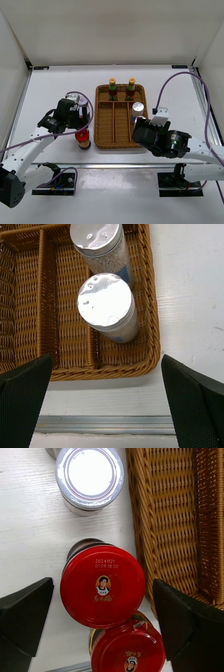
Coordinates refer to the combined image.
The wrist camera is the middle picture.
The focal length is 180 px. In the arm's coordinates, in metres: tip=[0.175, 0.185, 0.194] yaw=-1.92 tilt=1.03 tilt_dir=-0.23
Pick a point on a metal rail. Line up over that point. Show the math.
Metal rail: at (105, 425)
Spot straight below the gripper: (130, 361)
Offset right in the picture ≈ -0.047 m
Offset up in the picture ≈ -0.114 m
Picture right, in the arm's axes = (cos(yaw), sin(yaw)) = (cos(-1.92), sin(-1.92)) = (-0.342, -0.940)
Picture up, in the arm's axes = (-sin(yaw), cos(yaw)) = (0.940, -0.342)
Move = offset right × picture right + offset up × picture up = -0.047 × (-0.342, -0.940) + (-0.114) × (0.940, -0.342) = (-0.091, 0.083) m
Goal = tip + move = (0.175, 0.185) + (-0.091, 0.083) = (0.084, 0.268) m
Length of the move = √((-0.091)² + 0.083²) = 0.123 m
Lined up to begin with (within 0.02 m)? 0.123 ≥ 0.02, so no
